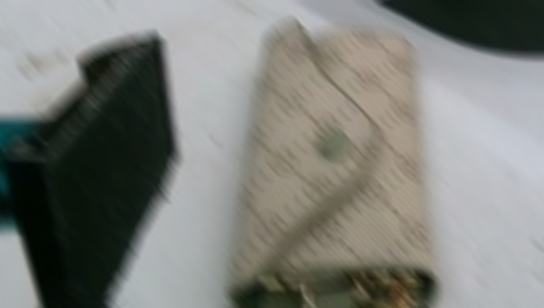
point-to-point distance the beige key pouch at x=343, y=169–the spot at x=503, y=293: 6.5 cm.
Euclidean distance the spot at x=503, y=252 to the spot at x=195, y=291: 10.3 cm.
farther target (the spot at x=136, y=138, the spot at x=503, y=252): The spot at x=503, y=252.
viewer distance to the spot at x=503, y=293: 17.6 cm.
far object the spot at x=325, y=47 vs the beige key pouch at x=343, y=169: The spot at x=325, y=47.
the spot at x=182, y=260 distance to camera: 20.2 cm.
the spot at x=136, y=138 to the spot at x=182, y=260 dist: 11.5 cm.
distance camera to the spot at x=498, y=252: 18.3 cm.
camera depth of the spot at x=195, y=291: 19.5 cm.
